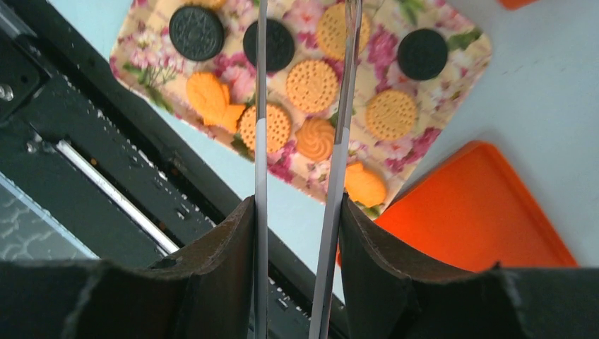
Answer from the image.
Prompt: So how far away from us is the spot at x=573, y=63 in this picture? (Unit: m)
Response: about 0.297 metres

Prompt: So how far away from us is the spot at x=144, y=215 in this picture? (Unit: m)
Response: about 0.320 metres

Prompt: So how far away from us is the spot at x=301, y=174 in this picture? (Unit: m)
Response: about 0.311 metres

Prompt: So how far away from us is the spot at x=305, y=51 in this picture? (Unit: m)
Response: about 0.282 metres

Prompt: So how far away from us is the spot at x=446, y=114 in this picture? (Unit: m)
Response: about 0.292 metres

